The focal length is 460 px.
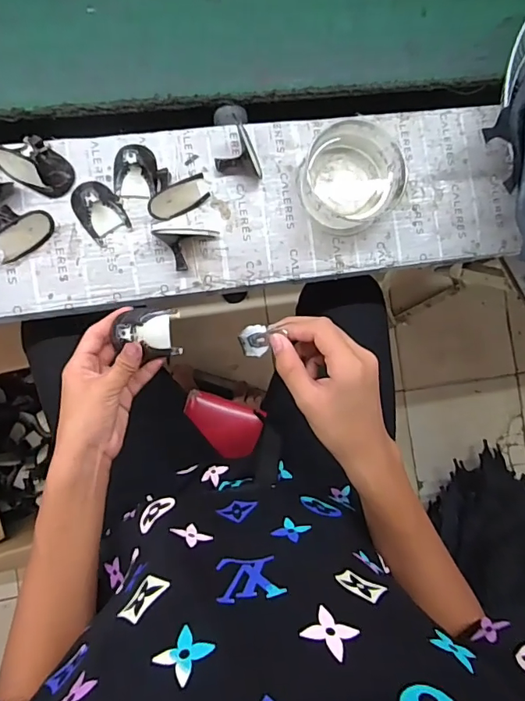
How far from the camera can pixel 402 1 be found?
0.606 meters

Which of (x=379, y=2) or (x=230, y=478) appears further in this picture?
(x=379, y=2)

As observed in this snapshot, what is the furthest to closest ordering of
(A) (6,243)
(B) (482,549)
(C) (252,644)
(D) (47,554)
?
(B) (482,549), (A) (6,243), (D) (47,554), (C) (252,644)

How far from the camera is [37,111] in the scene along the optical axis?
54.7 centimetres

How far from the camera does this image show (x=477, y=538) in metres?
1.310

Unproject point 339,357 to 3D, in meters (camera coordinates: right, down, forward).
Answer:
(0.061, 0.006, 0.362)

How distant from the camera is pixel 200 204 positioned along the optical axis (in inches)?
21.74

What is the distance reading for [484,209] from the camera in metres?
0.602

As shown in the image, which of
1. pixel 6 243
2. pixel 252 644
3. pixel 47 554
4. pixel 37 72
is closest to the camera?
pixel 252 644

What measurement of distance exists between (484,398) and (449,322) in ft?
0.934

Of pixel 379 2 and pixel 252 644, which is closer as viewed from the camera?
pixel 252 644

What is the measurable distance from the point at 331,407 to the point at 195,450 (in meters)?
0.307

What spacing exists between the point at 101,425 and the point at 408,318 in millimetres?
1189

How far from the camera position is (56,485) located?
41.2 centimetres

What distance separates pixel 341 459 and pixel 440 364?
47.06 inches

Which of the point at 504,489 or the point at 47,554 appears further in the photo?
the point at 504,489

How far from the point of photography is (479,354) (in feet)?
4.901

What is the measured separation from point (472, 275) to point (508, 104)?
0.499 m

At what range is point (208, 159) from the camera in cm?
55.5

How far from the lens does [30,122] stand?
547 mm

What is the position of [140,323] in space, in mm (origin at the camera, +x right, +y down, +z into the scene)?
(-121, -27, 455)

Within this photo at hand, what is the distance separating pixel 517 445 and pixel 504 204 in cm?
115.1

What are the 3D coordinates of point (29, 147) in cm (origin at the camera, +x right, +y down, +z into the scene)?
(-25.0, -21.8, 48.7)
